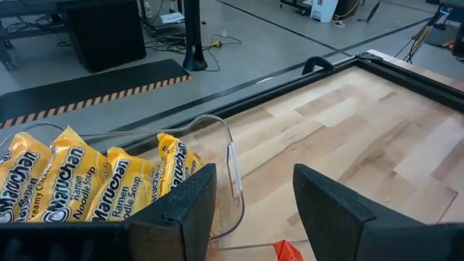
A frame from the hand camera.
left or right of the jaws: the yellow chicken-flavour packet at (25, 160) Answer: Left
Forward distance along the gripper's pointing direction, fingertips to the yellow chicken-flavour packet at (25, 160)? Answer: About 13.4 cm
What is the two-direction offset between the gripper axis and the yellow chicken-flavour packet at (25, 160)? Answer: Left: 24.3 cm, down: 6.2 cm
